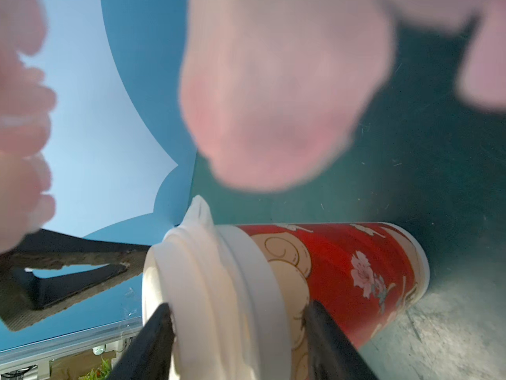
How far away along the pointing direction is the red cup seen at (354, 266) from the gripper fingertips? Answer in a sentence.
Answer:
The red cup seen at (354, 266) lies ahead of the gripper tips, along the gripper axis, by 33 mm.
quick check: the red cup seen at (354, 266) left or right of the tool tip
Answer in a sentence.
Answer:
To grasp the red cup seen at (354, 266), the jaws have to slide right.
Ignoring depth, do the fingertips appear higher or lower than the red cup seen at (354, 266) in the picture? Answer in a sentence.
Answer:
In the picture, the fingertips appear lower than the red cup seen at (354, 266).
